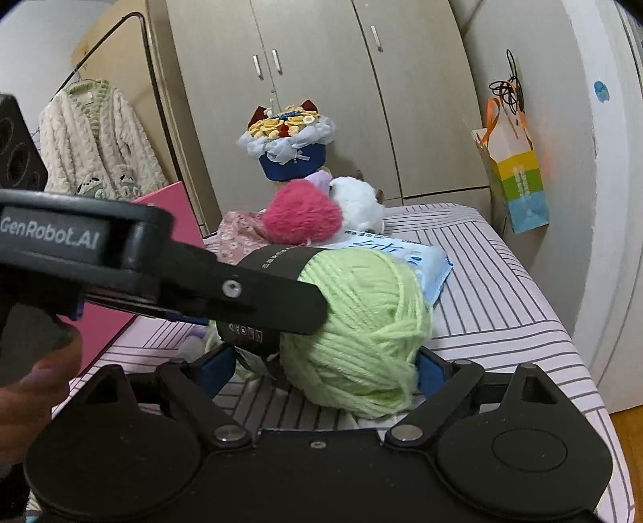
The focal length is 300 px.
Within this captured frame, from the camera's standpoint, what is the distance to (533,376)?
0.07m

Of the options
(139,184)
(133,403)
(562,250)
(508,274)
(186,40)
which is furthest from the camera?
(139,184)

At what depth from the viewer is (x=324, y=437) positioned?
57 mm

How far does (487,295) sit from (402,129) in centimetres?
89.9

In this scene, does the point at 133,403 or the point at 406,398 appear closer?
the point at 133,403

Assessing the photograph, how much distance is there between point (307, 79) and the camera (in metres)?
0.87

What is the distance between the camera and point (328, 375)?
11.5 centimetres

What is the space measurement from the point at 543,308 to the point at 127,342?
356 mm

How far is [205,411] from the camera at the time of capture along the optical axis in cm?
6.4

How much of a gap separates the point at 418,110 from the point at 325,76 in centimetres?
33.8

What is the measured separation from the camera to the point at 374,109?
88.8 centimetres

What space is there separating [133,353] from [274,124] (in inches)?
28.22

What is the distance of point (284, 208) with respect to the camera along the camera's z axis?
0.23m

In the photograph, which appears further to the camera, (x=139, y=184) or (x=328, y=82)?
(x=139, y=184)

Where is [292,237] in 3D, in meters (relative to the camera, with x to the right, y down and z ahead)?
(-0.020, -0.032, 0.235)

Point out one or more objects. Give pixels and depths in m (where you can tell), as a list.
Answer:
- flower bouquet (287, 141): 0.729 m
- pink box (168, 201)
- white plush (357, 201): 0.300 m

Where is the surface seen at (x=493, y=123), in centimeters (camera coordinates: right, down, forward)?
(41.0, -36.2, 54.2)

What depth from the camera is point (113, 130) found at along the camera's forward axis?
93.3cm
